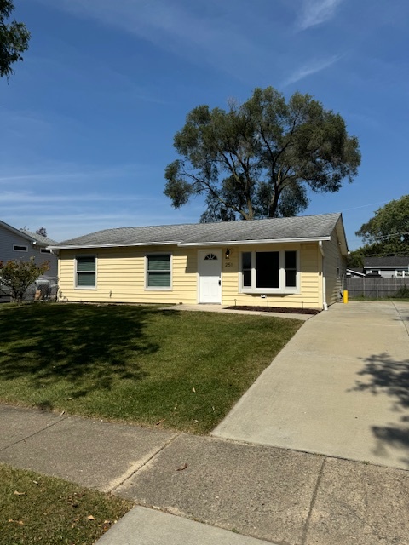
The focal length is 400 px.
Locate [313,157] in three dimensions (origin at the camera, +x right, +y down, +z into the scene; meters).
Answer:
(8.81, -9.36, 32.22)

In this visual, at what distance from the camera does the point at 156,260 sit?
53.4 ft

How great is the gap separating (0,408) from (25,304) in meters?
12.4

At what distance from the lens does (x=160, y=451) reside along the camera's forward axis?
3.62m

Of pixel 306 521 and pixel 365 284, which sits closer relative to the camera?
pixel 306 521

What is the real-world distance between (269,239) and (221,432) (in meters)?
9.99

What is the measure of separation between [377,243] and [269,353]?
2479 inches

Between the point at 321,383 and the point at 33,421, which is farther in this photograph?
the point at 321,383

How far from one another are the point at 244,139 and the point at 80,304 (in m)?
22.7

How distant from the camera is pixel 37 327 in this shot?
9.93 metres

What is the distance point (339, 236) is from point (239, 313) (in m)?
9.21

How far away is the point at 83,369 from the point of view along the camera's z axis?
6.31 m

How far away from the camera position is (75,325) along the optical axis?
10102mm

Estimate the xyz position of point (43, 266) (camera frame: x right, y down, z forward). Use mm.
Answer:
(-7019, -279, 17359)

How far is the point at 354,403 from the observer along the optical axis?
4836 millimetres

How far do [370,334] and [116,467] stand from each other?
22.9ft

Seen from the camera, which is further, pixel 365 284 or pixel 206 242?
pixel 365 284

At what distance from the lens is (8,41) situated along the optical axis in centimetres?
878

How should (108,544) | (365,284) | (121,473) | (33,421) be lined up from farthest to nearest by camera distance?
(365,284) > (33,421) > (121,473) > (108,544)

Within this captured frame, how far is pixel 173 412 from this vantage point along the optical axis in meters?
4.52

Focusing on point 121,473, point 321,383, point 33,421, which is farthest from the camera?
point 321,383

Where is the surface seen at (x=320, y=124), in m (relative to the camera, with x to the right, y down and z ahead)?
(9.11, -11.58, 31.11)

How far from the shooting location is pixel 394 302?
1748 centimetres
